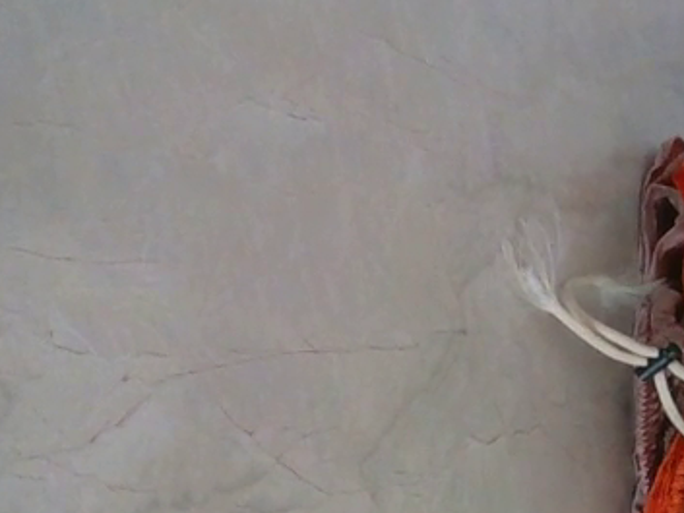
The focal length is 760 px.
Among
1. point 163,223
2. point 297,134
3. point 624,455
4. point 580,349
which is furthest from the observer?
point 624,455

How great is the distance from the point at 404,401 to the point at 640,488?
0.761 ft

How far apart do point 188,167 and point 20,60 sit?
2.17 inches

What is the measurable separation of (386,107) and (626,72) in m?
0.268

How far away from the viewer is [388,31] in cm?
30.9

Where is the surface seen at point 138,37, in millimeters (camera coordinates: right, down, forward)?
(-57, -61, 217)

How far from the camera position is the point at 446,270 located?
0.326 m

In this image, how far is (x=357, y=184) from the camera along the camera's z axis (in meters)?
0.285

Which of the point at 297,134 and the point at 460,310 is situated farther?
the point at 460,310

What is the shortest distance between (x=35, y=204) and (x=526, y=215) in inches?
10.19

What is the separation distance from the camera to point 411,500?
292 mm

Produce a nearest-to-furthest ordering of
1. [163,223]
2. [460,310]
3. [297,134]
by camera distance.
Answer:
[163,223], [297,134], [460,310]

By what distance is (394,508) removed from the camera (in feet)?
0.932

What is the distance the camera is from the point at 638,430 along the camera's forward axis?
1.453ft

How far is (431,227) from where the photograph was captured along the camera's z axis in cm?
32.0

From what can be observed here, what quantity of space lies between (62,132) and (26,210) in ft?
0.077

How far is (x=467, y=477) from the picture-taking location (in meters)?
0.324

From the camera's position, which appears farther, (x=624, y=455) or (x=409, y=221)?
(x=624, y=455)

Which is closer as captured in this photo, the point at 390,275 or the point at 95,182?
the point at 95,182

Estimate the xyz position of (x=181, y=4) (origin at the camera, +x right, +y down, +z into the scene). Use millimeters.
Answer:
(-48, -74, 230)

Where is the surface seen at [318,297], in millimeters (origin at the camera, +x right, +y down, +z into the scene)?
(-8, 14, 263)

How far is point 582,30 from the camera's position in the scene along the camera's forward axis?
456mm

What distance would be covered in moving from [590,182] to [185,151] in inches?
11.45
